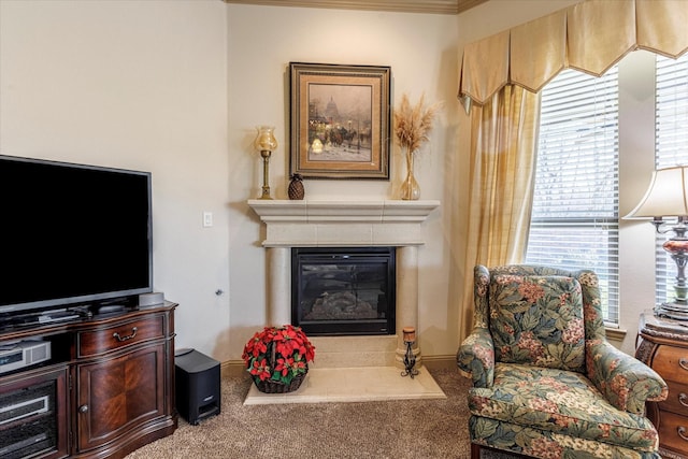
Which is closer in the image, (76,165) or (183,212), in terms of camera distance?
(76,165)

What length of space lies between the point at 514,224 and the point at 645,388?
51.0 inches

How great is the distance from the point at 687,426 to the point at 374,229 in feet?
6.85

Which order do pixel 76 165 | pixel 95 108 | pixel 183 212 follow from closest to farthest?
1. pixel 76 165
2. pixel 95 108
3. pixel 183 212

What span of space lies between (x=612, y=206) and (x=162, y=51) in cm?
341

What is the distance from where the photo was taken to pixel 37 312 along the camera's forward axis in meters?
1.73

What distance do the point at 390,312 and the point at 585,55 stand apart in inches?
93.3

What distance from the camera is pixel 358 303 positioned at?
2.88 m

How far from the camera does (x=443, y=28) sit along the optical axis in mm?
2859

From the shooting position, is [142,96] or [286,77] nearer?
[142,96]

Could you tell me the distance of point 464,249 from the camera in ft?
9.38

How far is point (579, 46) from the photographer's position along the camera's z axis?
223cm

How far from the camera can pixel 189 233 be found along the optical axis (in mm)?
2541

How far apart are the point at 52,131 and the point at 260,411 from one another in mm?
2201

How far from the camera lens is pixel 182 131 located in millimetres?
2492

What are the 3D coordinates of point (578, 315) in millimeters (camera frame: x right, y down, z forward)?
(1379, 505, 1906)

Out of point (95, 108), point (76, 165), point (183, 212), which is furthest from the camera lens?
point (183, 212)

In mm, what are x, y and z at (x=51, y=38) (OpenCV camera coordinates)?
(-1765, -1153, 1956)

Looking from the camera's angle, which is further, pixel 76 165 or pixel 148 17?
pixel 148 17

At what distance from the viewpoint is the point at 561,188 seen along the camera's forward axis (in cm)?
246

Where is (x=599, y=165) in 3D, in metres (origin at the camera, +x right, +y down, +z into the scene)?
(1.82, -0.46, 2.31)

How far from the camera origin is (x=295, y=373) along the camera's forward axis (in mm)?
2336

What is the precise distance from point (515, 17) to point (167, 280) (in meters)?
3.42
